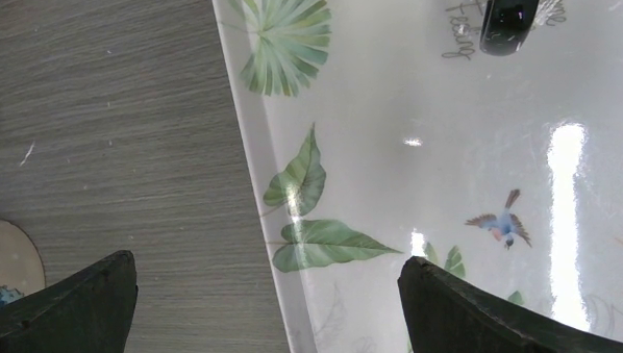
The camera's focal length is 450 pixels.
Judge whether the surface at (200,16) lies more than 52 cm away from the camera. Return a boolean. False
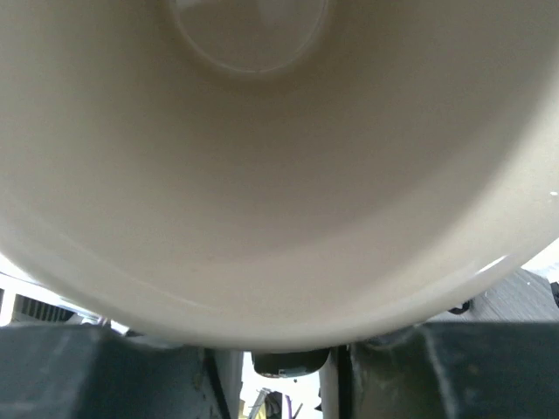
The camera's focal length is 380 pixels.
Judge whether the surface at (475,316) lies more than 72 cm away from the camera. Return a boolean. False
